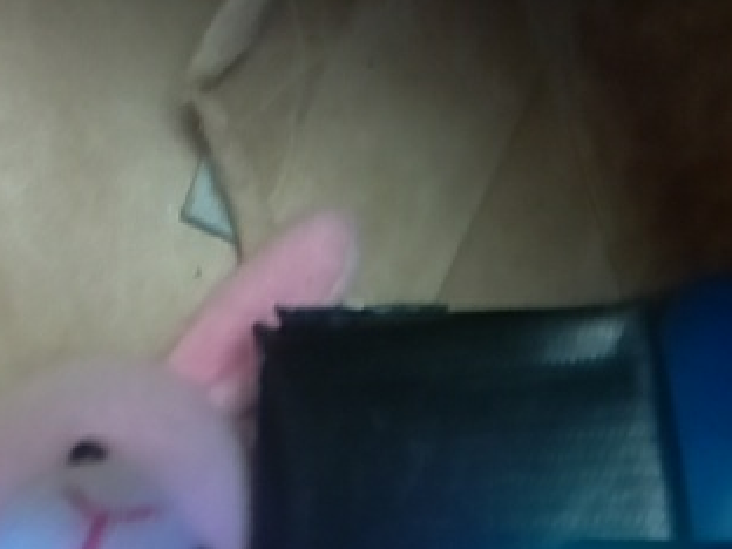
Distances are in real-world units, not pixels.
From point column 719, row 5, how far is point column 414, row 64?
41 mm

Estimate depth: point column 690, row 331.
105 mm

In three-dimensional space, how far apart are point column 690, row 331 and the spot at column 453, row 477?
44 mm

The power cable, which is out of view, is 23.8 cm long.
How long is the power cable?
The power cable is 23.8 cm long.

I'm checking: the spot at column 453, row 477 further than 140 mm from the camera? (Y/N)
N

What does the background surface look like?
Creased, tan, cardboard-like

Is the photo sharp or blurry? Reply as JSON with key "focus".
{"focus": "blurry"}

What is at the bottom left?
It is a pink plush bunny.

